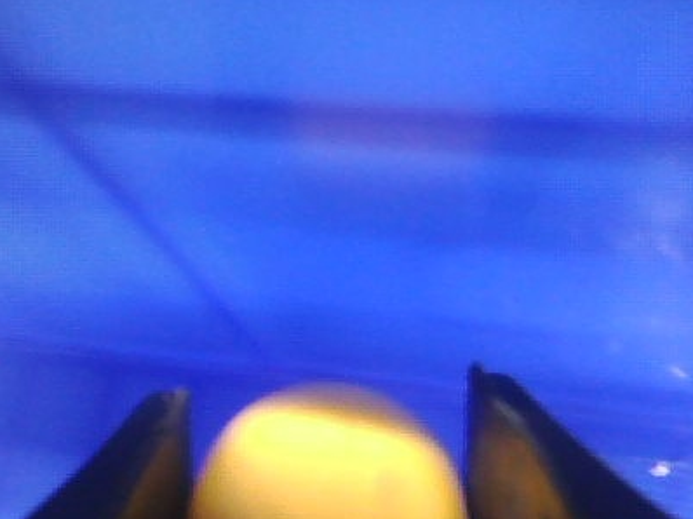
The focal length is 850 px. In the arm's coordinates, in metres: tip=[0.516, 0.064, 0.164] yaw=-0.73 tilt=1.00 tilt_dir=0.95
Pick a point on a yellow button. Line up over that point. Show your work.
Yellow button: at (331, 512)
Spot straight below the gripper: (328, 447)
Error right in the image ≈ 0.001 m
Error up in the image ≈ -0.012 m
Image right, in the arm's axes = (cos(yaw), sin(yaw)) = (cos(-0.73), sin(-0.73)) = (0.745, -0.667)
Image up, in the arm's axes = (-sin(yaw), cos(yaw)) = (0.667, 0.745)
Move = error right × image right + error up × image up = 0.001 × (0.745, -0.667) + (-0.012) × (0.667, 0.745) = (-0.007, -0.010) m
New position = tip + move = (0.516, 0.064) + (-0.007, -0.010) = (0.509, 0.054) m
Distance to move = √((-0.007)² + (-0.010)²) = 0.012 m
Lined up before the move (within 0.02 m)? 0.012 < 0.02, so yes
